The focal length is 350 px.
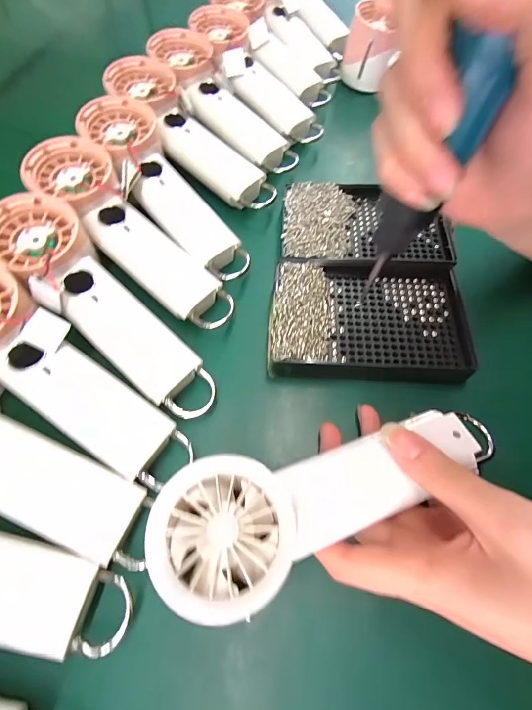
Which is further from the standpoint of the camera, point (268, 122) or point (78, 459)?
point (268, 122)

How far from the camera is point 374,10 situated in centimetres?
38.1

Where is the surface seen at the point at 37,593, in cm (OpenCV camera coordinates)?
(-11.5, 12.0, 17.4)

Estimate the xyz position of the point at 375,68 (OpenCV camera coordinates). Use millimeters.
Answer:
(122, -320, 389)

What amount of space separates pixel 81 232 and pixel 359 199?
0.230 meters

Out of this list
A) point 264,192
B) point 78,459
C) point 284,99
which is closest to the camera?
point 78,459

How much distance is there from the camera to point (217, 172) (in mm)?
312

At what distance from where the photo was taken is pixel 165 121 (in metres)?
0.323

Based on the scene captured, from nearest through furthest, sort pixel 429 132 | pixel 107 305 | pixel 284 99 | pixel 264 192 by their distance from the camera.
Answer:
pixel 429 132 < pixel 107 305 < pixel 264 192 < pixel 284 99

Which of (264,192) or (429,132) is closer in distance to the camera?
(429,132)

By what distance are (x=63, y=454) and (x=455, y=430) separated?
0.221m

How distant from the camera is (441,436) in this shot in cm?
19.2

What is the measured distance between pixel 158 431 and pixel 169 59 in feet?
1.195

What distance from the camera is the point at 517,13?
4.01 inches

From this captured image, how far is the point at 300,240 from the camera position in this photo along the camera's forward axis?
0.270 m

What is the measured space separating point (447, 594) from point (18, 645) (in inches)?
7.70

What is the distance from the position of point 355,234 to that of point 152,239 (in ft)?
0.539

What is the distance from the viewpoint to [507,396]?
0.247 metres

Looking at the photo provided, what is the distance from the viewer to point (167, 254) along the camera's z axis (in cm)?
26.8

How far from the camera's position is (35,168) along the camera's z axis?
263 millimetres

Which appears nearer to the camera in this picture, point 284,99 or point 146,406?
point 146,406

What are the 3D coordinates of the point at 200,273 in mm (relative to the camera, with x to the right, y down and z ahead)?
(-50, -62, 265)

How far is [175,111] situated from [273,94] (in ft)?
0.345
